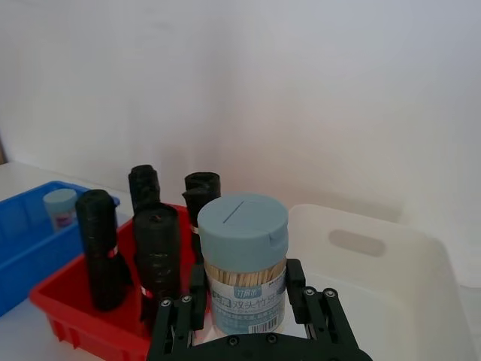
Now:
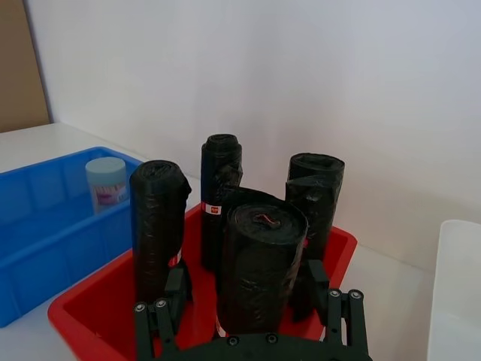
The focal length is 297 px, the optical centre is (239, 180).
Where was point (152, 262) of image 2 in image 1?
[97, 256]
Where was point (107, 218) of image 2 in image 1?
[64, 235]
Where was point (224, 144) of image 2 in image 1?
[142, 172]
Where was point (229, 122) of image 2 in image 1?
[158, 150]
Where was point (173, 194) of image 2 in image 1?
[104, 209]
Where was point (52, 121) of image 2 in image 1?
[7, 161]
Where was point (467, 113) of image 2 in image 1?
[307, 133]
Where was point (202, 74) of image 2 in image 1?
[132, 115]
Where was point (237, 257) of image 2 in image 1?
[140, 239]
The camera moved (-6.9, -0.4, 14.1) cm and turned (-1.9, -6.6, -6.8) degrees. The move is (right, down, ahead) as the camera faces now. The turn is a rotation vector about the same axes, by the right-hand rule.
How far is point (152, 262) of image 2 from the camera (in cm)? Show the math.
Same point in image 1: (97, 256)
Lens distortion: small
Without the rotation = (97, 256) rotated by (1.9, 6.6, 6.8) degrees = (131, 228)
Disparity in y = 228 - 262 = -34 px
Pixels from centre = 228 - 180 = 48 px
Depth = (focal length × move down - pixels from centre × move ahead) / disparity = (297 × (-0.4) - 48 × 14.1) / (-34) = (-118.8 - 676.8) / (-34) = -795.6 / (-34) = 23.4 cm
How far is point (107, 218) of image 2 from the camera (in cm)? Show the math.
Same point in image 1: (64, 235)
Lens distortion: small
Without the rotation = (64, 235) rotated by (1.9, 6.6, 6.8) degrees = (104, 204)
Disparity in y = 204 - 218 = -14 px
Pixels from centre = 204 - 180 = 24 px
Depth = (focal length × move down - pixels from centre × move ahead) / disparity = (297 × (-0.4) - 24 × 14.1) / (-14) = (-118.8 - 338.4) / (-14) = -457.2 / (-14) = 32.7 cm
